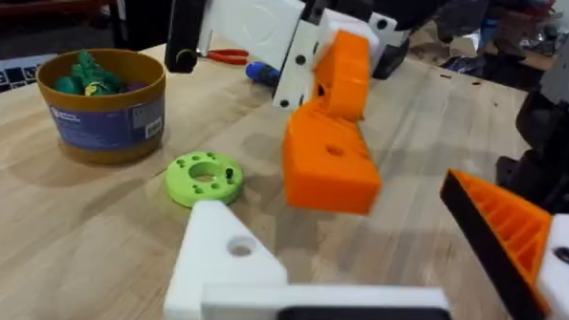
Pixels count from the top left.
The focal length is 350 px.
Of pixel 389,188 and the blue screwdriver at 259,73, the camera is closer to pixel 389,188.
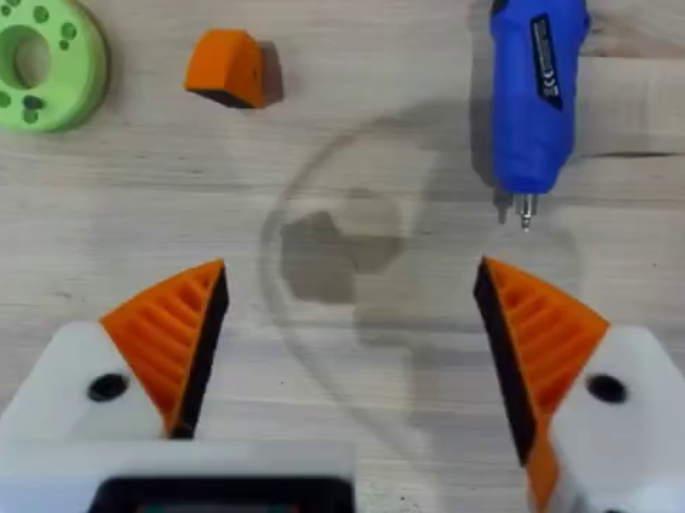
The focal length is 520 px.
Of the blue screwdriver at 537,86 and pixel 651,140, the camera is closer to the blue screwdriver at 537,86.
